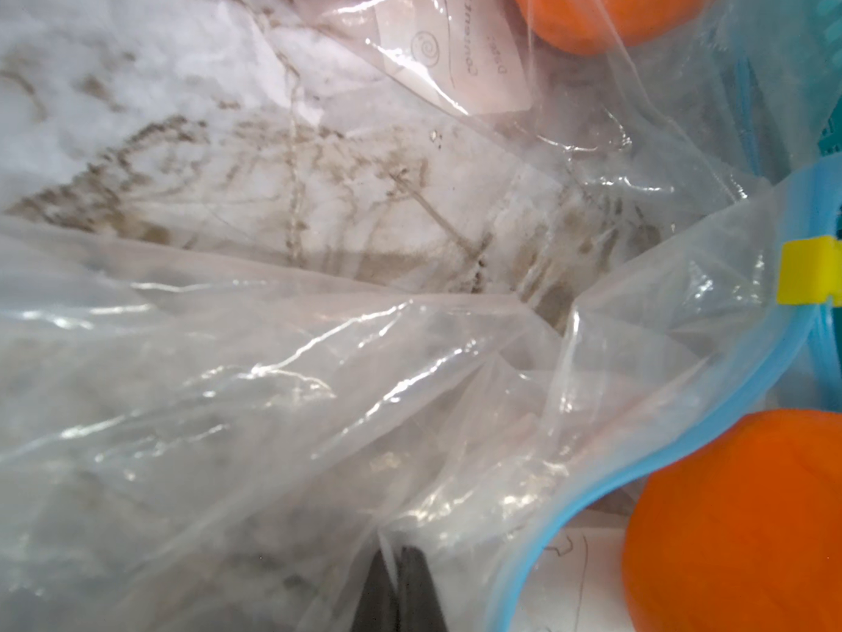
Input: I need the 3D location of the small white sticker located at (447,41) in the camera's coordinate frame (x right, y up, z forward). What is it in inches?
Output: (0.5, 3.3, 4.9)
